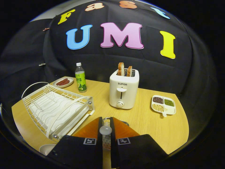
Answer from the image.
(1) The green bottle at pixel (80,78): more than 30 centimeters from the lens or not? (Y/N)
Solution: Y
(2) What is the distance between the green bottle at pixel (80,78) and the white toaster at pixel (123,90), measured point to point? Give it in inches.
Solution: 10.9 inches
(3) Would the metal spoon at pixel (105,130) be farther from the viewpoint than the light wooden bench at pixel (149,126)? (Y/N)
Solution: N
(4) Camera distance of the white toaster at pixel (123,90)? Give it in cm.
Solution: 28.3 centimeters
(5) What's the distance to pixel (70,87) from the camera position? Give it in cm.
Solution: 52.5 centimeters
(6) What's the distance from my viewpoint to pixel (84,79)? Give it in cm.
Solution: 45.0 centimeters
